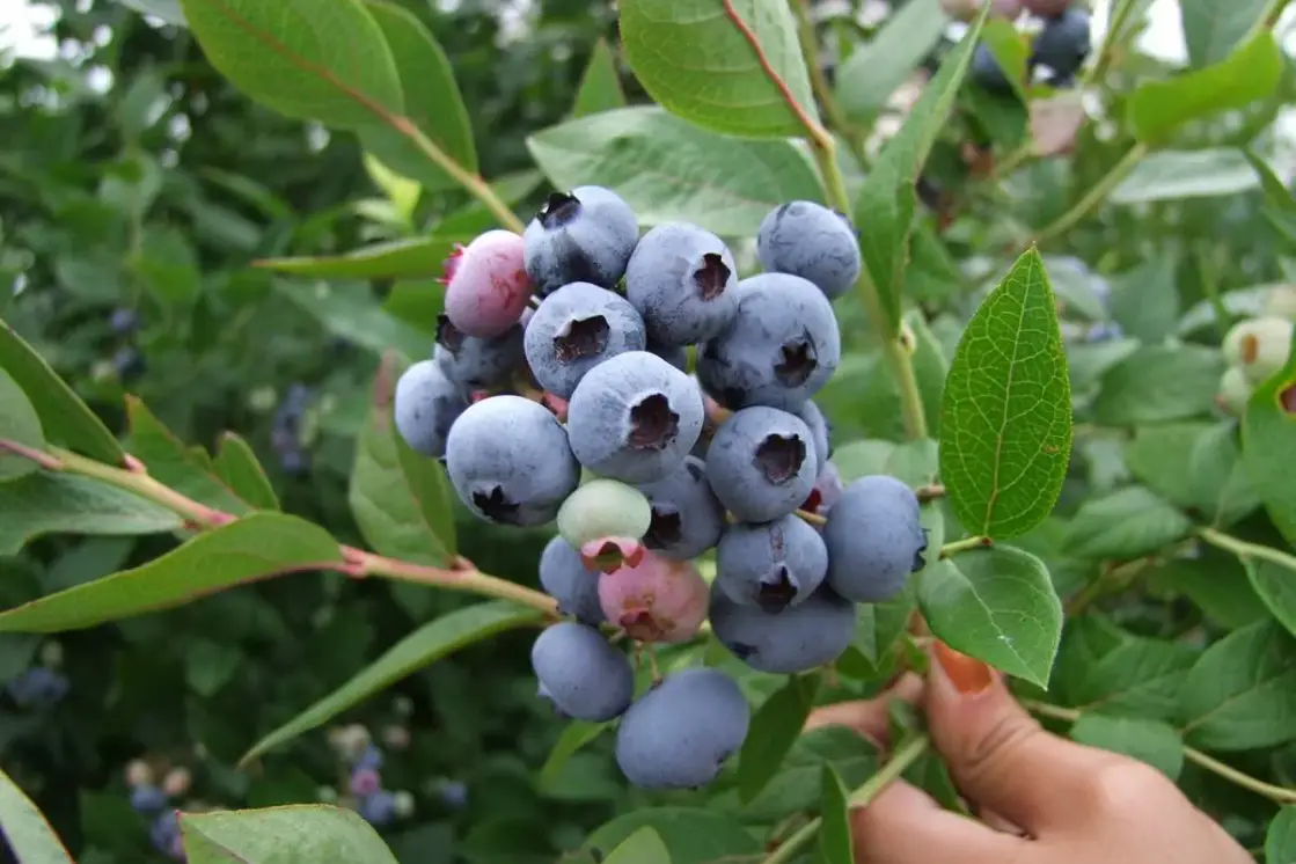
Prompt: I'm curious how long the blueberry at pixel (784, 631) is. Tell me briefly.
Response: 1.7 centimeters.

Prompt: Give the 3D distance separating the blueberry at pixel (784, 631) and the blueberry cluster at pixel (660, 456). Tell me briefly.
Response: Straight line: 3.1 centimeters.

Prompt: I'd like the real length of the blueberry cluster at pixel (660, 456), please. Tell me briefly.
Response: Somewhere around 6.3 centimeters.

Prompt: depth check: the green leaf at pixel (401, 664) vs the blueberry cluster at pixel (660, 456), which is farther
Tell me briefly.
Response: The green leaf is farther.

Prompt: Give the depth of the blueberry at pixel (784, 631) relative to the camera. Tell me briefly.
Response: 19.1 centimeters, roughly.

